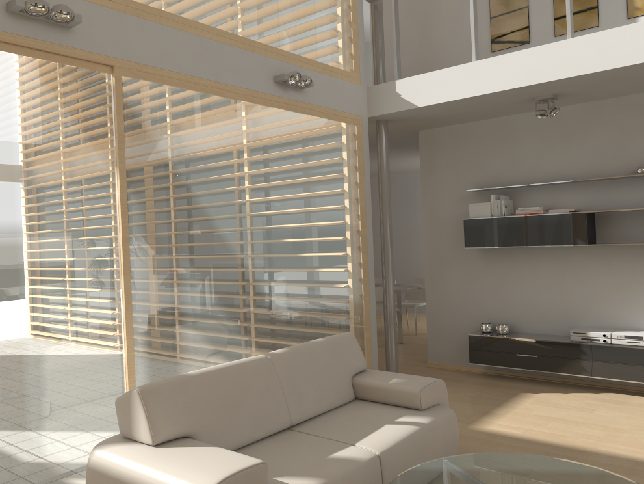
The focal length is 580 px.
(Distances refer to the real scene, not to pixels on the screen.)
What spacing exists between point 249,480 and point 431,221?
457 centimetres

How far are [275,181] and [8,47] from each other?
2.12 m

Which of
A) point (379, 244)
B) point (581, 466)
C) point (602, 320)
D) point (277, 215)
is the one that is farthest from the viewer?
point (379, 244)

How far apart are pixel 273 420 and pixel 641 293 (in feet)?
12.4

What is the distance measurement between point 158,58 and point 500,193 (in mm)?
3749

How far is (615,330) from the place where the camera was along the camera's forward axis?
5321 mm

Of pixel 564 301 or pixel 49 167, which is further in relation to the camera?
pixel 564 301

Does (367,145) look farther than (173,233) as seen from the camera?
Yes

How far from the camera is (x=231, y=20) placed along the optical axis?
4354 mm

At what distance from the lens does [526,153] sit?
5847mm

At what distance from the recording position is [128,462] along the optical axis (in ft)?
8.61

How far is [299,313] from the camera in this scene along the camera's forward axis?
487 cm

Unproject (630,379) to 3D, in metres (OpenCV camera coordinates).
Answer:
(2.70, 1.20, 5.05)

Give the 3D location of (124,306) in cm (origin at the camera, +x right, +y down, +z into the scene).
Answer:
(-123, 40, 359)

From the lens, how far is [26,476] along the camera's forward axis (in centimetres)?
313

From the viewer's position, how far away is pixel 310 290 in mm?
4977

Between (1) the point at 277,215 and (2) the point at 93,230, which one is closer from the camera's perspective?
(2) the point at 93,230

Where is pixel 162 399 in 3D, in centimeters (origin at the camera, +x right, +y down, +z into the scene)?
(-78, 77, 281)

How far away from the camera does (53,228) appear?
129 inches

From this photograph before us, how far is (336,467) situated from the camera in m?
2.78

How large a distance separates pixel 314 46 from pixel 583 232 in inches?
116

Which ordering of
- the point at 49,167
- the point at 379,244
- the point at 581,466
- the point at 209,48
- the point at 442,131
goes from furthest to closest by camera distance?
1. the point at 379,244
2. the point at 442,131
3. the point at 209,48
4. the point at 49,167
5. the point at 581,466

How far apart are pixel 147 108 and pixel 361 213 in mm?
2466
